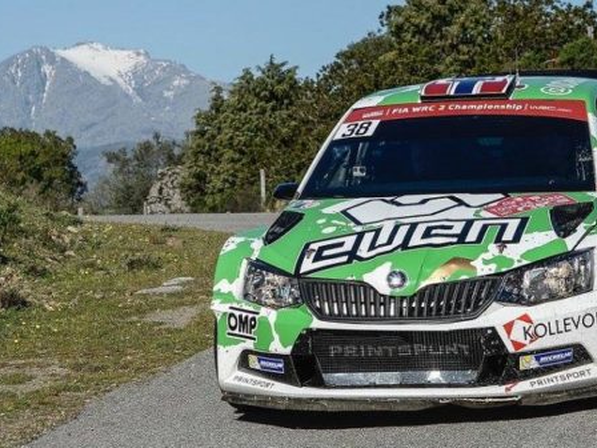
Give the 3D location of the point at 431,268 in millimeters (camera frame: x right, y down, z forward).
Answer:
(630, 212, 6843)

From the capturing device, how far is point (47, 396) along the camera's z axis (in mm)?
9078

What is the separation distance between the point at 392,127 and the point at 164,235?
16.9m

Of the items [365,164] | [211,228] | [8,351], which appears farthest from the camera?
[211,228]

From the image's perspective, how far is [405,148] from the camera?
8.53 metres

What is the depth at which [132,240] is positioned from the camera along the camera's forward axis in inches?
937

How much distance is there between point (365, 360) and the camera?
273 inches

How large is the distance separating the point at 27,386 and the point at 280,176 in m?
70.3

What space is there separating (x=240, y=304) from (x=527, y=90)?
8.51 feet

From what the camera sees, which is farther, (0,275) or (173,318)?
(0,275)

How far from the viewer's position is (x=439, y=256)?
22.7ft

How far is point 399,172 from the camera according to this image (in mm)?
8403

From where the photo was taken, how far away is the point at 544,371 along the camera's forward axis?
6889 millimetres

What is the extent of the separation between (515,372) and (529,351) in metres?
0.13

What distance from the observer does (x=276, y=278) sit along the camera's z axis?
7.19 m

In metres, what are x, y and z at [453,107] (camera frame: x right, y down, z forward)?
(0.94, -0.71, 8.71)

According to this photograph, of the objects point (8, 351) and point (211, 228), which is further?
point (211, 228)

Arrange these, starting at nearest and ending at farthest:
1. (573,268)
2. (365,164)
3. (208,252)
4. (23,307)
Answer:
(573,268) < (365,164) < (23,307) < (208,252)

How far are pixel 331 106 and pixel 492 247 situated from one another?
6802cm

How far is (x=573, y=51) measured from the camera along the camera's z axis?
71453 millimetres

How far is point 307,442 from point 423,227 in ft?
3.98

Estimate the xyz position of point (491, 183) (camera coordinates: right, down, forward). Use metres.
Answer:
(1.08, -0.23, 8.08)

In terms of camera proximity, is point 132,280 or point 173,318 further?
point 132,280
